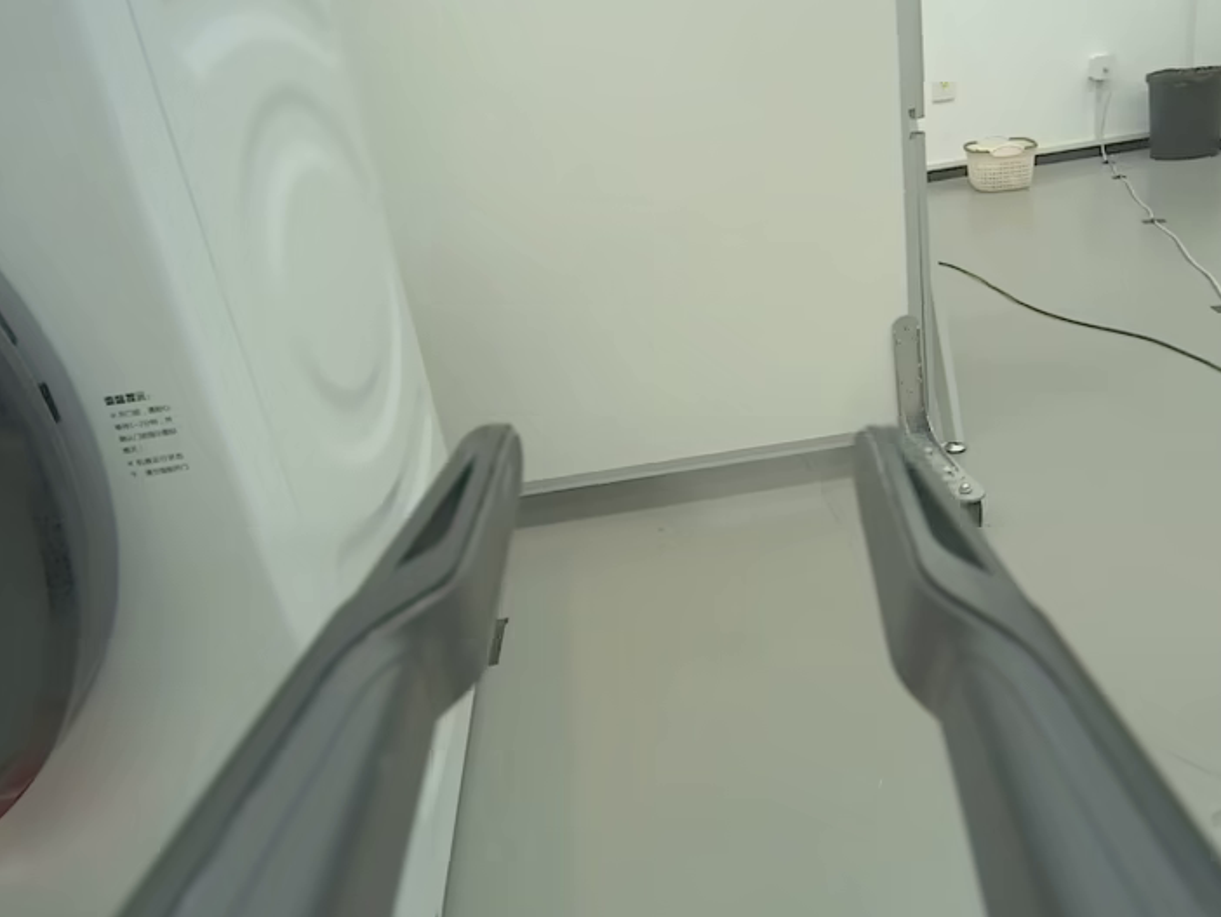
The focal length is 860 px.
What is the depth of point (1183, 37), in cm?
260.3
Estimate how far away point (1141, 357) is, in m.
1.334
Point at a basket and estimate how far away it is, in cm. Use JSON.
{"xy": [997, 159], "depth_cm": 253.3}
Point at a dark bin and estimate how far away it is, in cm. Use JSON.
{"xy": [1183, 89], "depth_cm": 237.5}
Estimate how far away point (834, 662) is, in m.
0.815
